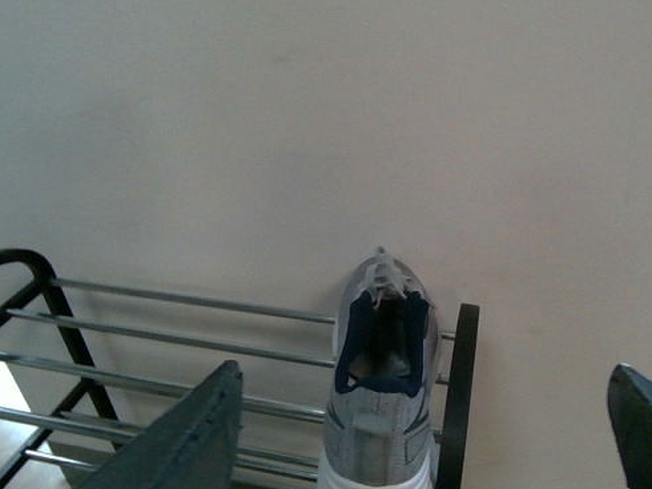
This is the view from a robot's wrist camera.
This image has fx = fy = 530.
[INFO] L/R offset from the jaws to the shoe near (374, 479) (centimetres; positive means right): -1.3
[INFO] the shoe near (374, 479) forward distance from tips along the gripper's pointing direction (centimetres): 14.8
